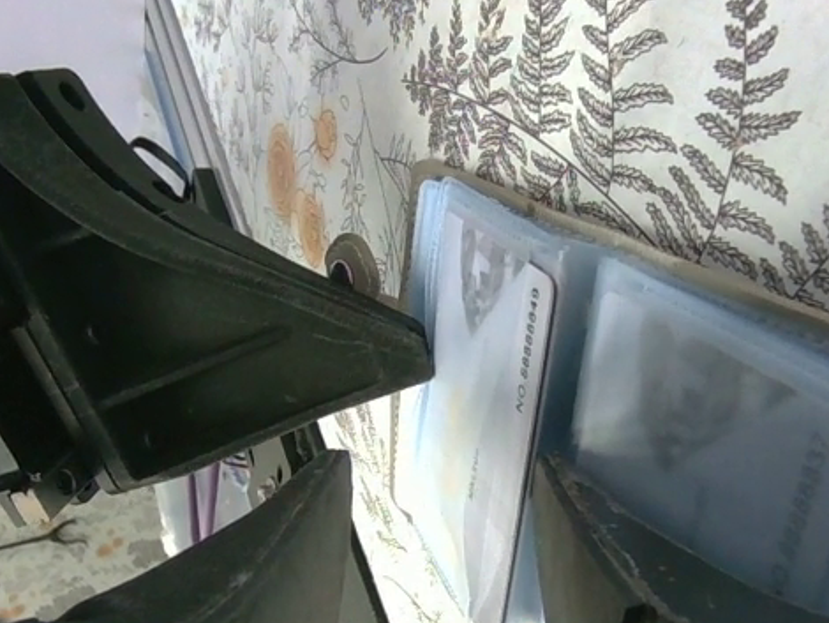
### What's the distance between the gripper's fingertips and the sleeve near x=484, y=417 in millimetres?
21

